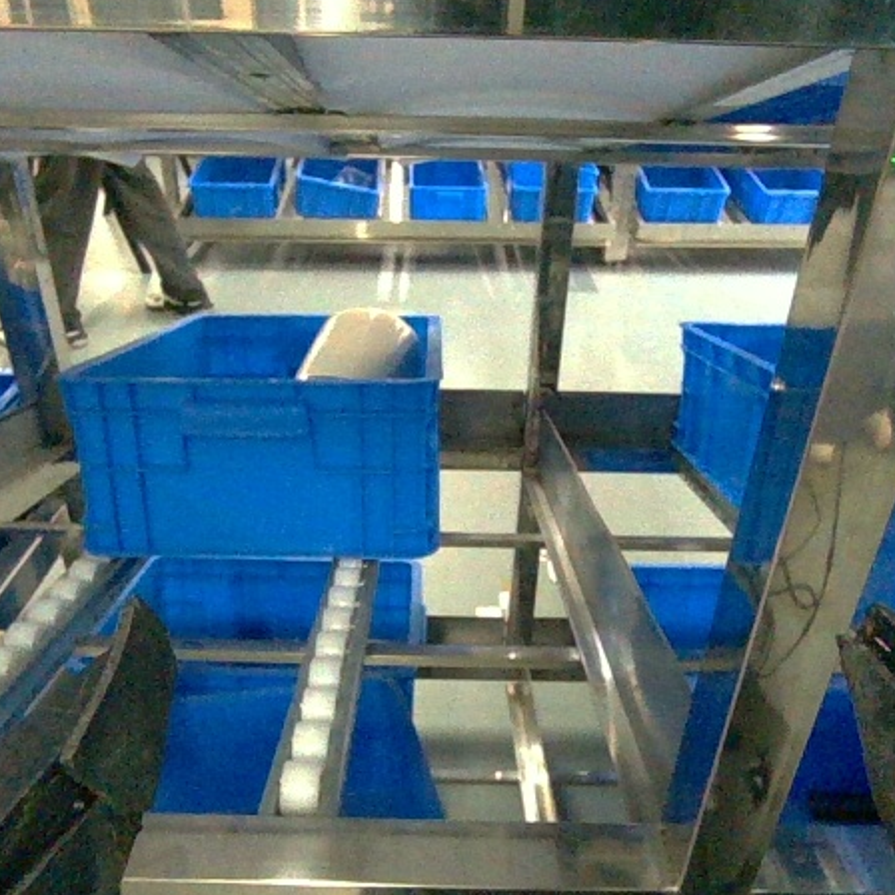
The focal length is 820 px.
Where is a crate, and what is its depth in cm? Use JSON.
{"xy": [214, 456], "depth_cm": 67.3}
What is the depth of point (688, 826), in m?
0.393
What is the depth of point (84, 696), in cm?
8.2
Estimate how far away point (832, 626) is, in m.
0.316
